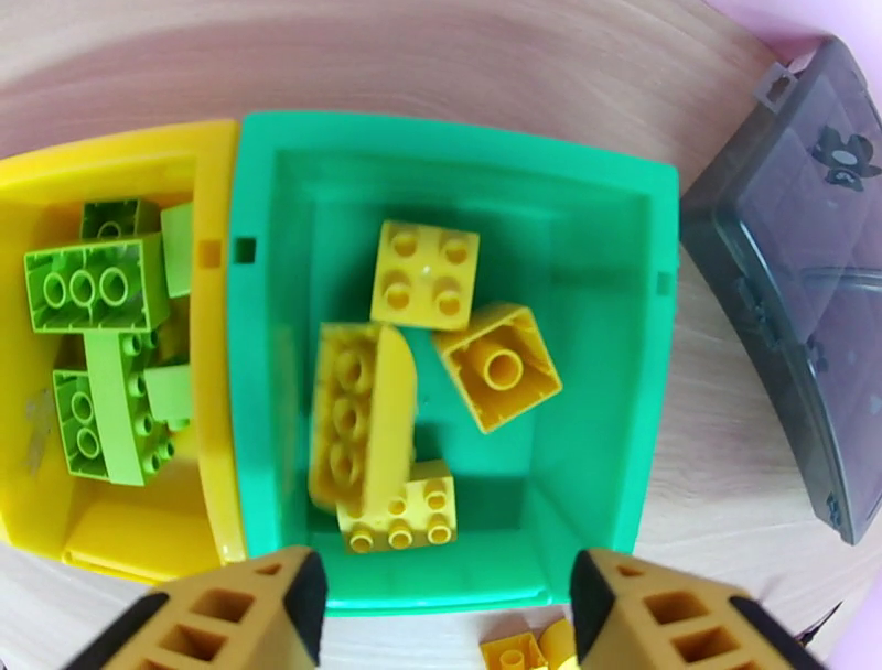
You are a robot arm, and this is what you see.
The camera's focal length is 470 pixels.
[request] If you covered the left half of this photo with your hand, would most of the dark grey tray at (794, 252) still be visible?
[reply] Yes.
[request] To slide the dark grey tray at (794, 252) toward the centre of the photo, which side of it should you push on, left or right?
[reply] Right.
